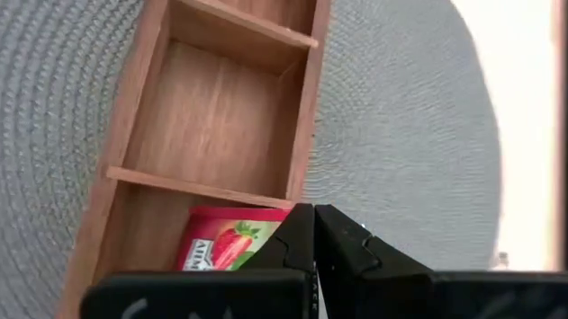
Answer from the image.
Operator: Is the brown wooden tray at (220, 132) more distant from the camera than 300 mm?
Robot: No
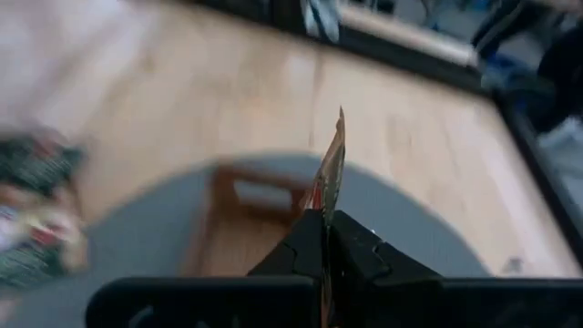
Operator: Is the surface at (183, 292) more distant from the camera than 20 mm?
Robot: Yes
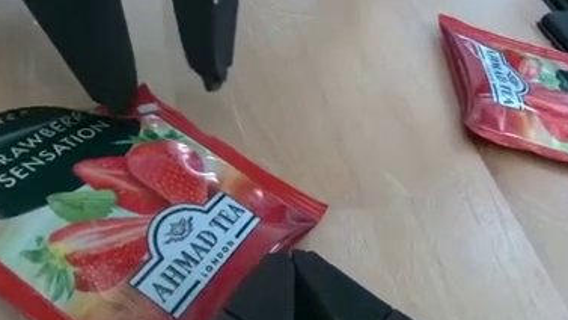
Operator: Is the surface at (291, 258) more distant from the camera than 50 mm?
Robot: Yes
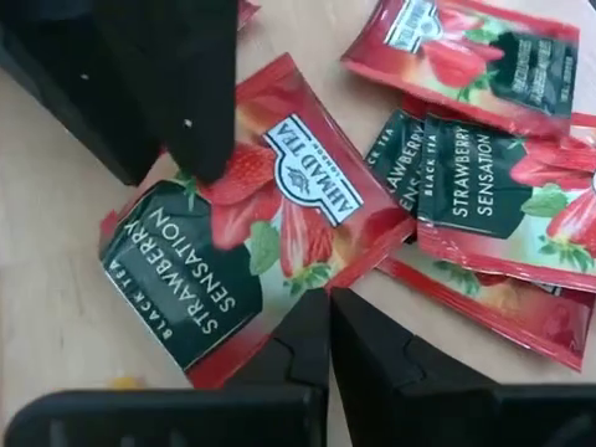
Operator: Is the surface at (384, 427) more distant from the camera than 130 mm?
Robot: No
